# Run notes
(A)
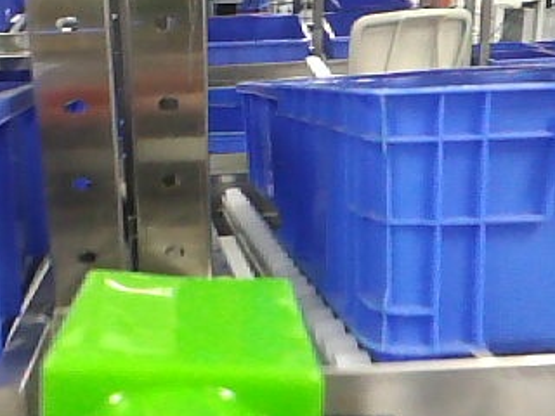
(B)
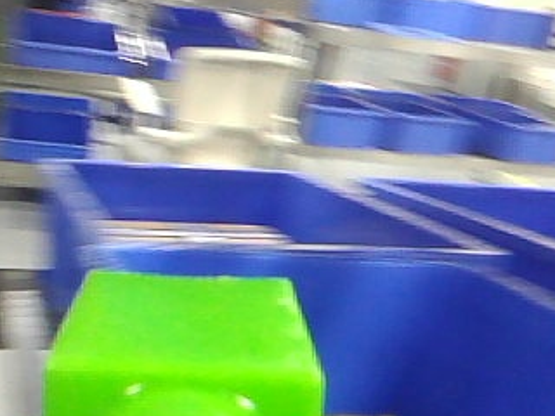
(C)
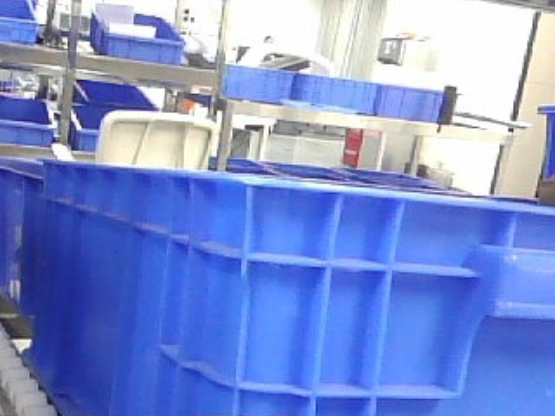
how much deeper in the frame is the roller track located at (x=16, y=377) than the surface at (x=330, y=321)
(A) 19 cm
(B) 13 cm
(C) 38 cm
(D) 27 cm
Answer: (D) 27 cm
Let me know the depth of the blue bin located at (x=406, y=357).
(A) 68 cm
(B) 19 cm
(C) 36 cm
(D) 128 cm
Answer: (C) 36 cm
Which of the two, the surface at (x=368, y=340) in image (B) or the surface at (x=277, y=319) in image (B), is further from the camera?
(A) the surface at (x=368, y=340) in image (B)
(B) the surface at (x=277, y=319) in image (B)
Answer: (A) the surface at (x=368, y=340) in image (B)
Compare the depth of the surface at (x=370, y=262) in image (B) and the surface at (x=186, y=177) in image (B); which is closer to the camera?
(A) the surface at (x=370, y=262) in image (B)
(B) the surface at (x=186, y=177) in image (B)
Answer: (A) the surface at (x=370, y=262) in image (B)
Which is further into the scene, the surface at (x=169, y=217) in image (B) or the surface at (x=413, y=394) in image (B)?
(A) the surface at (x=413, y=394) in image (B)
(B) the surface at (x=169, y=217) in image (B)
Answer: (B) the surface at (x=169, y=217) in image (B)
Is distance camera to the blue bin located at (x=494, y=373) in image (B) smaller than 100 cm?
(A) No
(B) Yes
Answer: (B) Yes
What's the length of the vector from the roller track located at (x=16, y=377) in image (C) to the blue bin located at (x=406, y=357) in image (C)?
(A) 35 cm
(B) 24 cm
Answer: (A) 35 cm
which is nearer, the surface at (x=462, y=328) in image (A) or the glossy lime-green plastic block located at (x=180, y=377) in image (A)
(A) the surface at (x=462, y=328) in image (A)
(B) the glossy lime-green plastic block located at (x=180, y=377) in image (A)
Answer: (B) the glossy lime-green plastic block located at (x=180, y=377) in image (A)
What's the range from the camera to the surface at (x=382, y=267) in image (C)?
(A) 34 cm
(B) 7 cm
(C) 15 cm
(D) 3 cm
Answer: (A) 34 cm
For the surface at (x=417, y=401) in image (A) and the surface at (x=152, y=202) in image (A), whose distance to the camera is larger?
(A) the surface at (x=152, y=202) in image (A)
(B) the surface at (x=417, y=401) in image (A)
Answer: (A) the surface at (x=152, y=202) in image (A)
